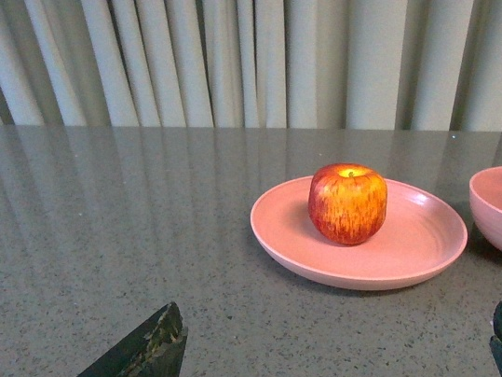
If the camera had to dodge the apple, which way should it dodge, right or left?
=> left
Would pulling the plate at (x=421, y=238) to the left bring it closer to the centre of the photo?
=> yes
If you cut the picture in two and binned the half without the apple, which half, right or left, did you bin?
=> left
